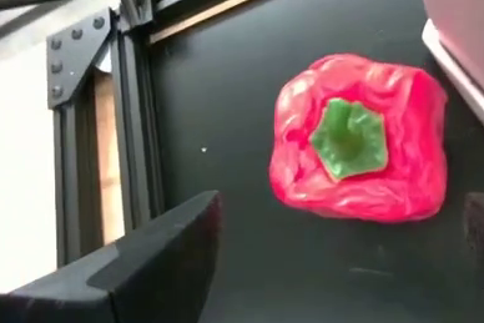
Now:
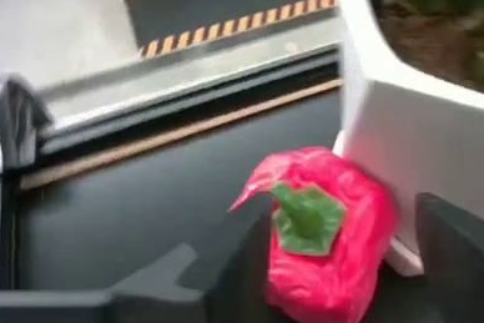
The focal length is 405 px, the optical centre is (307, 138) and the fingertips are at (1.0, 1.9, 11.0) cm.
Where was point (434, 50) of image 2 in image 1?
out of view
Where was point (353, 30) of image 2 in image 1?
out of view
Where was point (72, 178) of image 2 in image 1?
[189, 31]
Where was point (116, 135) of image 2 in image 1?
out of view
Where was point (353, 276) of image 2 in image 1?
[421, 175]
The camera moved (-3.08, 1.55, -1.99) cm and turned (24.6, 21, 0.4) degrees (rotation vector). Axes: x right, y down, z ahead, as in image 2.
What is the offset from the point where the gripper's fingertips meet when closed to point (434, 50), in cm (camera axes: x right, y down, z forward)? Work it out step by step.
Same point in image 1: out of view, so can't triangulate
Depth ≈ 14.1 cm
Right of the camera = (x - centre x) · depth / focal length = (434 - 307) · 14.1 / 405 = 4.4 cm
Down from the camera = (y - centre y) · depth / focal length = (50 - 138) · 14.1 / 405 = -3.1 cm
From the fingertips = (right, down, depth) - fingertips = (4.4, -3.1, 14.1) - (1.0, 1.9, 11.0) = (3.4, -5.0, 3.1) cm
Between the fingers? no
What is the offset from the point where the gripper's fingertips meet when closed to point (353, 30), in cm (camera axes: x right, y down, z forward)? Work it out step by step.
Same point in image 1: out of view, so can't triangulate
Depth ≈ 12.9 cm
Right of the camera = (x - centre x) · depth / focal length = (353 - 307) · 12.9 / 405 = 1.5 cm
Down from the camera = (y - centre y) · depth / focal length = (30 - 138) · 12.9 / 405 = -3.4 cm
From the fingertips = (right, down, depth) - fingertips = (1.5, -3.4, 12.9) - (1.0, 1.9, 11.0) = (0.5, -5.3, 1.9) cm
Between the fingers? no
